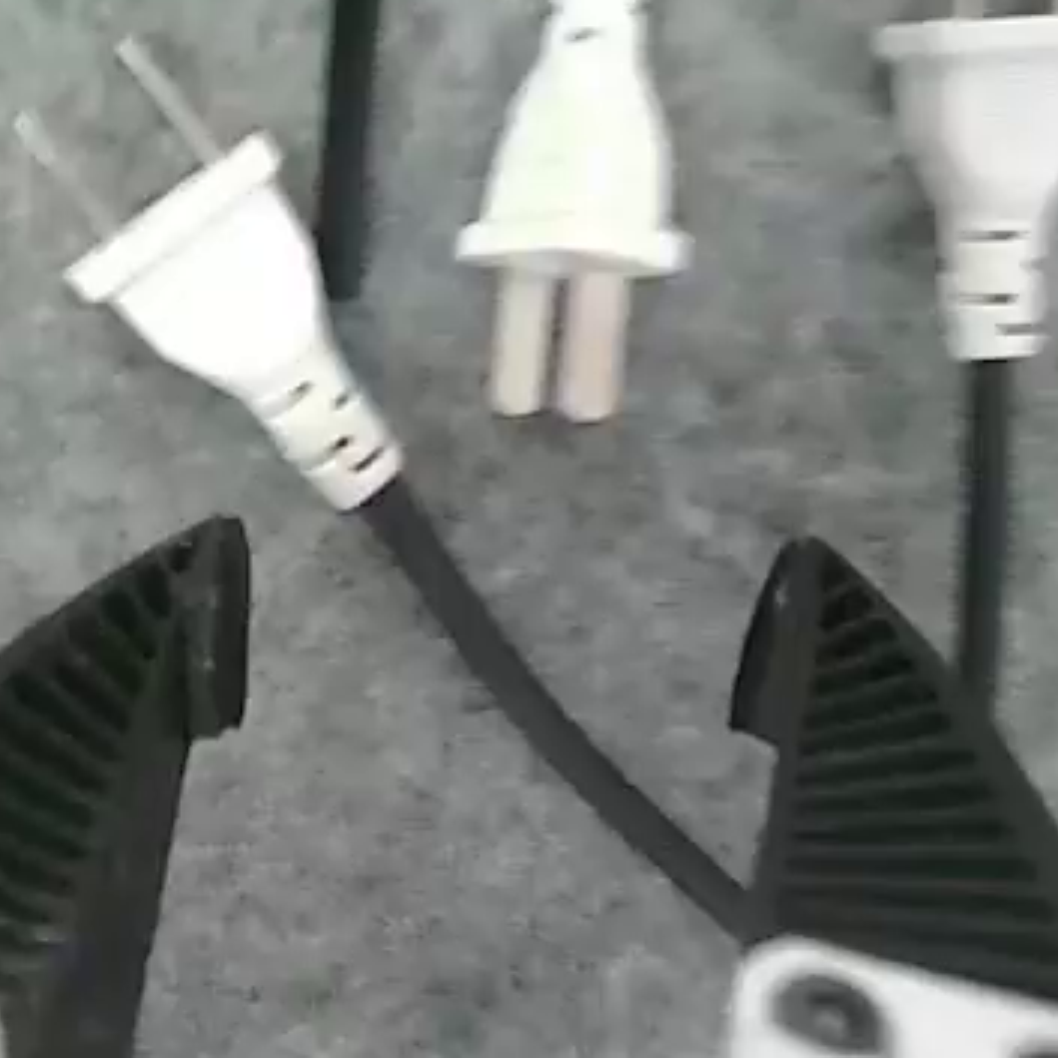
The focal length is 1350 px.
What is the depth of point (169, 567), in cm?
12.1
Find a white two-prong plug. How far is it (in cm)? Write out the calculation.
Location: (211, 277)
Endpoints: (160, 355), (286, 202)
Apparent size = √((286 - 160)² + (355 - 202)²) = 198 px
Real size ≈ 2.0 cm
Depth = focal length × real size / apparent size = 1350 × 2.0 / 198 = 13.6 cm
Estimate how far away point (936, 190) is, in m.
0.16
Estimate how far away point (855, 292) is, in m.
0.17
